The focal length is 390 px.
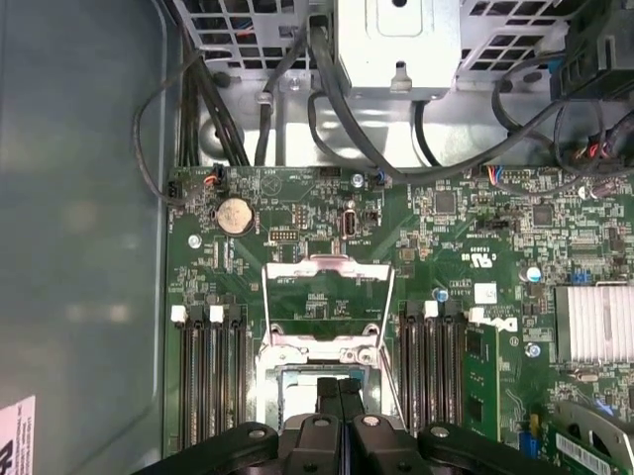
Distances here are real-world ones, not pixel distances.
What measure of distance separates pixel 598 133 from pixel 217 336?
0.247 metres

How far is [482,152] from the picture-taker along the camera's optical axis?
0.224 meters

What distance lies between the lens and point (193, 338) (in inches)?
8.73

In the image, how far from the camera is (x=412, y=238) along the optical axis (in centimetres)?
22.9

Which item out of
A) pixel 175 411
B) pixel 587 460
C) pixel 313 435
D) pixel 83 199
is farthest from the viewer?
pixel 175 411

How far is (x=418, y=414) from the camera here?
219mm

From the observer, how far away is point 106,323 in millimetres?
166

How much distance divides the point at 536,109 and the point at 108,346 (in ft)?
0.911

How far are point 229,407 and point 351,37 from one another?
196mm

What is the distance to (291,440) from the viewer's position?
0.107 meters

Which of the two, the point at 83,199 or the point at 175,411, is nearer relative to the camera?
the point at 83,199

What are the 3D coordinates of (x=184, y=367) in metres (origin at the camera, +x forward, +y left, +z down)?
(0.218, 0.072, 0.070)

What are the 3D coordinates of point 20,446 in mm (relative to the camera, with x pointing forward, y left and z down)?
(116, 88, 61)

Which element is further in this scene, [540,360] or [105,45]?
[540,360]

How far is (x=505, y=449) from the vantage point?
0.312ft

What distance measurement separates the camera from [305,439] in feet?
0.327

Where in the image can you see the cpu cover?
(328, 267)

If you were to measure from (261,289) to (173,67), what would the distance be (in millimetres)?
142
